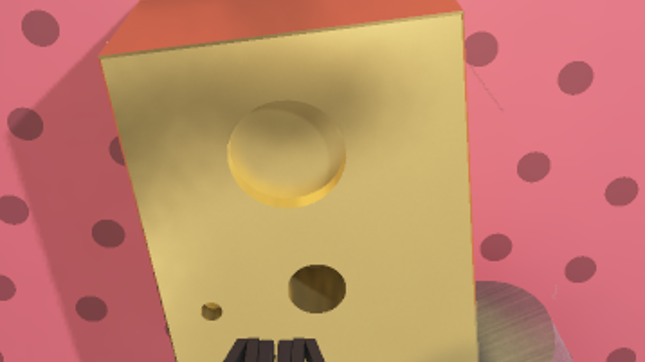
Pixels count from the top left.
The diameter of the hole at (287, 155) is 0.022 meters.
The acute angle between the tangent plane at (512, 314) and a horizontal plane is 90°.
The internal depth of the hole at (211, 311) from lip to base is 0.004 meters.
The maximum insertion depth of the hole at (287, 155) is 0.004 meters.
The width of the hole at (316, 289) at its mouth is 0.012 meters.
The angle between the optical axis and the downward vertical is 27°.
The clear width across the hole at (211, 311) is 0.005 meters.
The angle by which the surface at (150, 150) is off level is 0°.
